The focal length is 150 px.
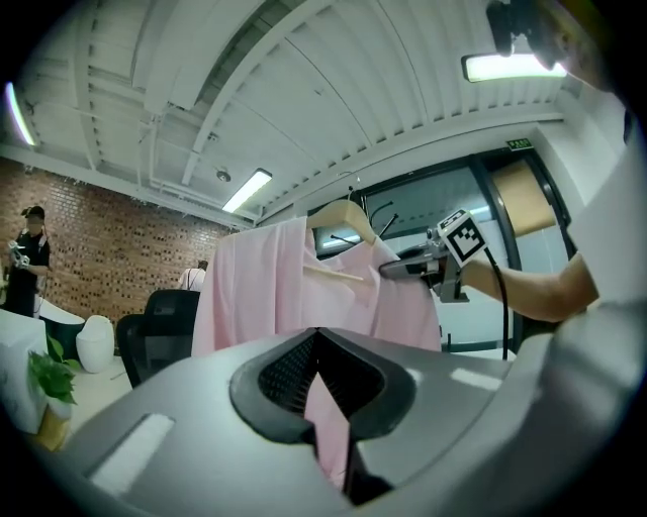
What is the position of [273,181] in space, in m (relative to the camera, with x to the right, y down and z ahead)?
(-0.732, -1.202, 2.246)

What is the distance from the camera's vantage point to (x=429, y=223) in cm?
154.1

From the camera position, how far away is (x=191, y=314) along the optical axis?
1.511ft

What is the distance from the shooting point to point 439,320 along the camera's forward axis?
1.26 metres

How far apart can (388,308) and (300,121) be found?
1899 millimetres

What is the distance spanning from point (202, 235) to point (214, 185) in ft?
3.00

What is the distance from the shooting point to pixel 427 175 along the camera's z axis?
1590 mm

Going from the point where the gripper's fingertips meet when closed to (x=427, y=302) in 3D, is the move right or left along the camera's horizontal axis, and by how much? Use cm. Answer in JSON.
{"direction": "right", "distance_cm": 20.5}

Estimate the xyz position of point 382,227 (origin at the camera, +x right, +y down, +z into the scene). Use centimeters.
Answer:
(83.6, -37.9, 191.7)

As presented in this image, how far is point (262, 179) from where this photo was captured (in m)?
1.60

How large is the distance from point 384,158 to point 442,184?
31.69 inches

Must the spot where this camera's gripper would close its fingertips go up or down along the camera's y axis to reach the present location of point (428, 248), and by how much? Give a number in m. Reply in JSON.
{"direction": "up", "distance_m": 0.067}

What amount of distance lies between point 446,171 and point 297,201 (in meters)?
2.21

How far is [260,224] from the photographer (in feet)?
10.47

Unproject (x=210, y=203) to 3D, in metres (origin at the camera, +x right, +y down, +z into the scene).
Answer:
(-1.825, -0.891, 2.183)

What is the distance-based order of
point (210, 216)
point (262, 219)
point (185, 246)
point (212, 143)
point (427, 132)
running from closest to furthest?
point (427, 132) → point (212, 143) → point (185, 246) → point (210, 216) → point (262, 219)

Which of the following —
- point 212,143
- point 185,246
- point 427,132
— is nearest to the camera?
point 427,132

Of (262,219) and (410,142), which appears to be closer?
(410,142)

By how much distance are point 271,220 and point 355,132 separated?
2148mm

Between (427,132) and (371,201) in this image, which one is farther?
(371,201)

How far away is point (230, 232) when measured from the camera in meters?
2.79

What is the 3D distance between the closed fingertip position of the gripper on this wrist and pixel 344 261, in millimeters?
205

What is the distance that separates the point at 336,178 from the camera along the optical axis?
1.94 m

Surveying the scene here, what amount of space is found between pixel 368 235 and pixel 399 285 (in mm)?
116

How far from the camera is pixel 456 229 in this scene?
18.3 centimetres

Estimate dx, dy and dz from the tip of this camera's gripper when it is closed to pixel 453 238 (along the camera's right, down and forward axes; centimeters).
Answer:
(19.4, -8.0, 7.7)

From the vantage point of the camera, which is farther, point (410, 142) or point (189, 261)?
point (189, 261)
